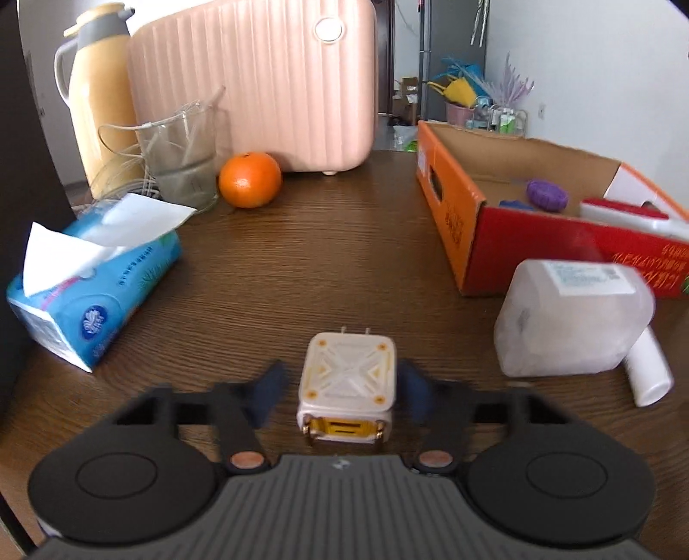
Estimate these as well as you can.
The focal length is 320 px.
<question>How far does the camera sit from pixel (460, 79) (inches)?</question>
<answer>Approx. 75.6 inches</answer>
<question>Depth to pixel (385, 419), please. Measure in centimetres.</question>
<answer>Approx. 11.1 centimetres</answer>
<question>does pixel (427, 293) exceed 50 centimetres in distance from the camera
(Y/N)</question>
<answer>N</answer>
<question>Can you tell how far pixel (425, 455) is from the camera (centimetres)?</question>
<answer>Approx. 6.1 centimetres</answer>
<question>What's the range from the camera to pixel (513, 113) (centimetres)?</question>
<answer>Approx. 148.3 centimetres</answer>
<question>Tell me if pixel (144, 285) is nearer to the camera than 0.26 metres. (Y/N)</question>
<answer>Y</answer>
